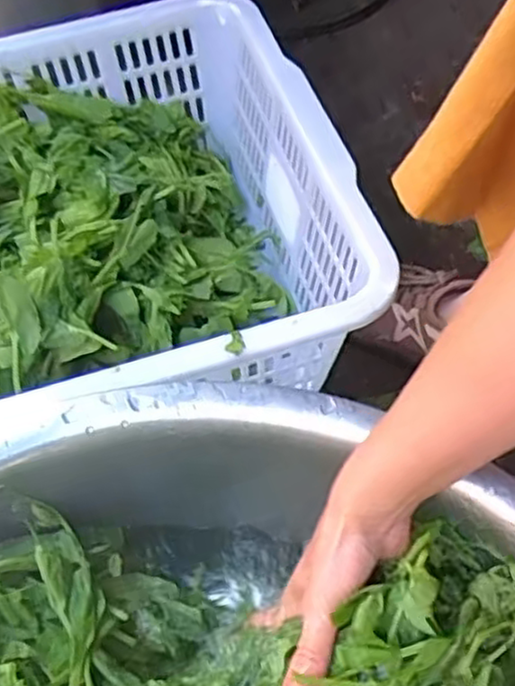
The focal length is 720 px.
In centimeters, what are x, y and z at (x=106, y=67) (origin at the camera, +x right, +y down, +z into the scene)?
(-13.8, -24.9, 71.0)

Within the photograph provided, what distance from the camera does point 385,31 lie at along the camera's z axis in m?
0.984

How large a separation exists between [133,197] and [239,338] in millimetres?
207

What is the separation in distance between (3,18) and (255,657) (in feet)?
2.878

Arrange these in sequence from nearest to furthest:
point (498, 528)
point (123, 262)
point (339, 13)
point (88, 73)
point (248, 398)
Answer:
point (498, 528), point (248, 398), point (123, 262), point (88, 73), point (339, 13)

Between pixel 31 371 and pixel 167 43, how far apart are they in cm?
35.0

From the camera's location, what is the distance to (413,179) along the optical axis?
44.6 centimetres

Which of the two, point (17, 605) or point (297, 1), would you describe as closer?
point (17, 605)

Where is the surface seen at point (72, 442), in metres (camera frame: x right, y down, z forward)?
(-0.114, 0.063, 0.445)

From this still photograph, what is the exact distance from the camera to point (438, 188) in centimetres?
43.4

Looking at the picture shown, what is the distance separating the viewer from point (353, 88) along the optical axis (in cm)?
93.1

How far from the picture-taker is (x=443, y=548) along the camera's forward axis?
419 mm

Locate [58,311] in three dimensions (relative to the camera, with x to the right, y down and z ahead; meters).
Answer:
(-0.145, -0.020, 0.537)

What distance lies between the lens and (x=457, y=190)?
0.449m

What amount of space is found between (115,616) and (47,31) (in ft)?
1.676

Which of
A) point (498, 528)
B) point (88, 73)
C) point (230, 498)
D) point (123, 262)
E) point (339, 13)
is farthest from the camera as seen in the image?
point (339, 13)

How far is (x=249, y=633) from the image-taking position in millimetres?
412

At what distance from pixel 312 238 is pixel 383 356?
0.401 feet

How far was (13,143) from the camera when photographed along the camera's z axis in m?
0.667

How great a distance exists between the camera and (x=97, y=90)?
720 mm

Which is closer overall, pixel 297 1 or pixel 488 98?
pixel 488 98

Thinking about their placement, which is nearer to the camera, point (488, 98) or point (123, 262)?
point (488, 98)

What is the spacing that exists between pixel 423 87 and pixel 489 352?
68.8 centimetres
